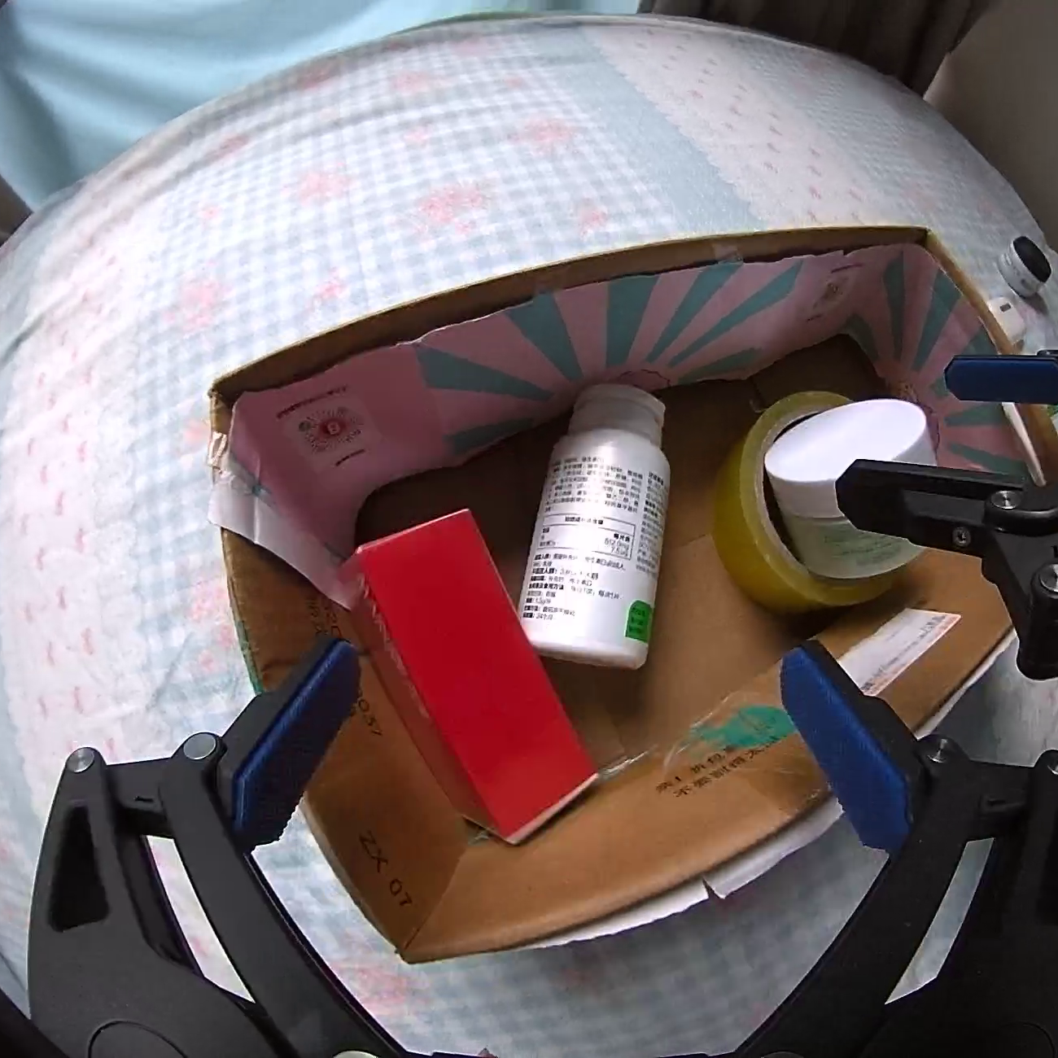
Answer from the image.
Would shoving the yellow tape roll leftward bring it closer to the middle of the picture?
yes
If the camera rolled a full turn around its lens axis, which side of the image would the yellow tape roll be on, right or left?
right
